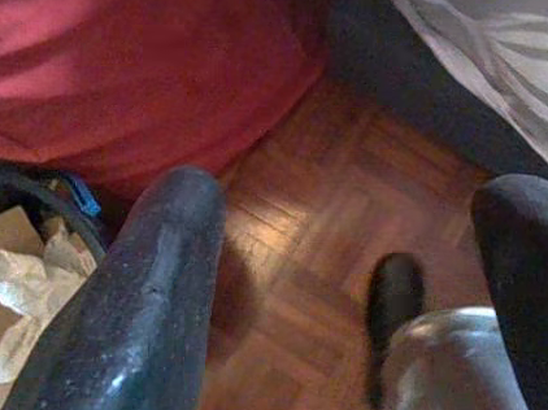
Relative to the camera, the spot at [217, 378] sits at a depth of 698 mm.
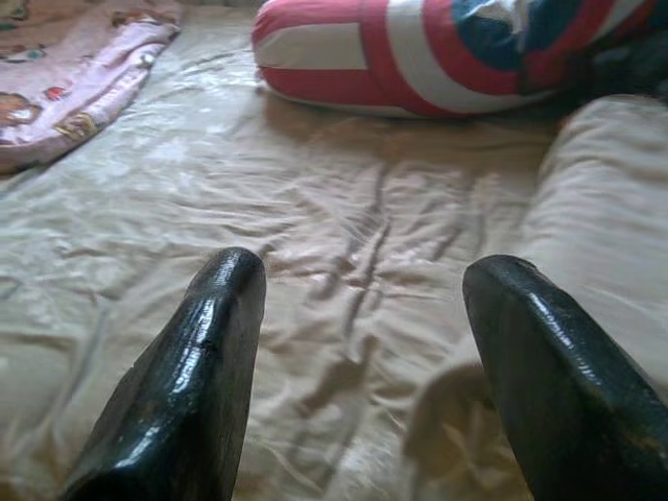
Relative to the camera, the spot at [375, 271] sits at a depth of 539 mm.
